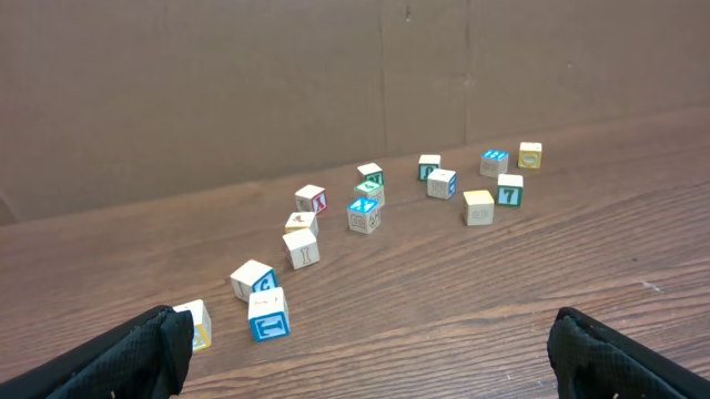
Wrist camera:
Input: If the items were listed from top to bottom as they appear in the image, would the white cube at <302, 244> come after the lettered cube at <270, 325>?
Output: no
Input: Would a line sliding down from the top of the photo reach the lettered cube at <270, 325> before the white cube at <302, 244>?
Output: no
